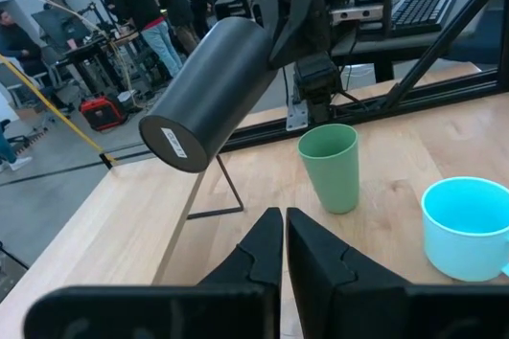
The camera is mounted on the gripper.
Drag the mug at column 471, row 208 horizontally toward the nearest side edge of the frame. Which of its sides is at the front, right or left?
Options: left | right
right
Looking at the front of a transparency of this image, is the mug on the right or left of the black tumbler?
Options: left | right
right
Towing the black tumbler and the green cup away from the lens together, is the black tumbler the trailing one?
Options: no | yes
yes
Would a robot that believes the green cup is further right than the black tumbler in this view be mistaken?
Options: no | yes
no
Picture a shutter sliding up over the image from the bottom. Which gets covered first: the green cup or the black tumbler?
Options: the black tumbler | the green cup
the green cup
